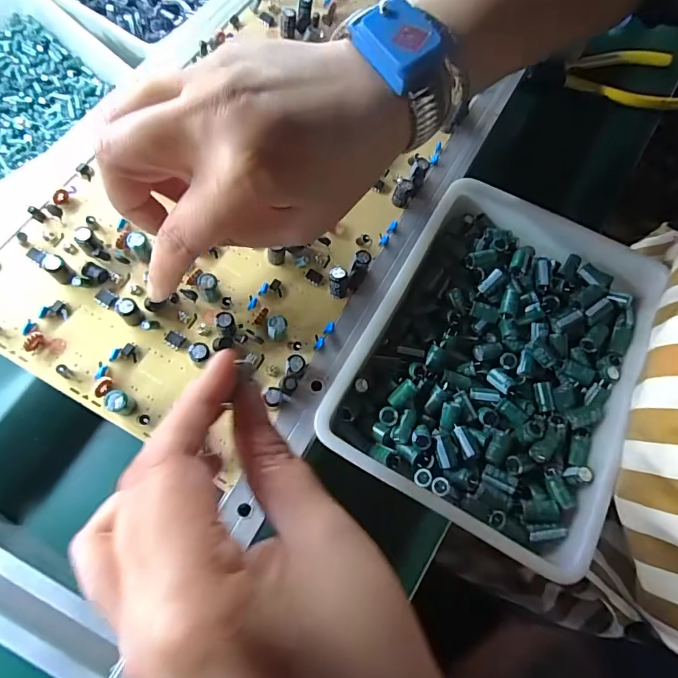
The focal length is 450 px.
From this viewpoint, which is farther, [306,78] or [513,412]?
[513,412]

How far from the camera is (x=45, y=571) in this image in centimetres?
23.5

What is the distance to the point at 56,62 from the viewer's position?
1.185 feet

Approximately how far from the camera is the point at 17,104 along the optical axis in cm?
34.9

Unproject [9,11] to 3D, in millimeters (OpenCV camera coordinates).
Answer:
(-273, -273, 370)

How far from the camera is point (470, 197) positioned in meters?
0.298

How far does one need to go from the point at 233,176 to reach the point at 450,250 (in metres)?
0.165

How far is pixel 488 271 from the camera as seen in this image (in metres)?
0.289

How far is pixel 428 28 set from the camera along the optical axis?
191 millimetres

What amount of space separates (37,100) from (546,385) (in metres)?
0.427

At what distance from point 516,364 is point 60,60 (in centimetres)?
41.9

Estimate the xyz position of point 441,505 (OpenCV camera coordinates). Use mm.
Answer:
(51, 82, 228)

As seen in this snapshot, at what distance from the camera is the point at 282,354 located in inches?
9.86

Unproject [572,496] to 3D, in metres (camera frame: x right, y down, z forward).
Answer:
(0.122, 0.081, 0.237)

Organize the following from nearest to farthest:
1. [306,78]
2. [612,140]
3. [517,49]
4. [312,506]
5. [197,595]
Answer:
[197,595], [312,506], [306,78], [517,49], [612,140]

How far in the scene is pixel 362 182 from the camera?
8.53 inches

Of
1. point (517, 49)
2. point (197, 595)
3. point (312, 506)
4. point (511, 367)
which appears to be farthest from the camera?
point (511, 367)

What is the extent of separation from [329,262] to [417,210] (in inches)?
2.73

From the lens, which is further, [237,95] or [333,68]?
[333,68]

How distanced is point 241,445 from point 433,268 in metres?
0.182

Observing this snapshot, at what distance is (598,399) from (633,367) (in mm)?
26

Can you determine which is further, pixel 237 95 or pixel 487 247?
pixel 487 247

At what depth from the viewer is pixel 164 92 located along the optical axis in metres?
0.176
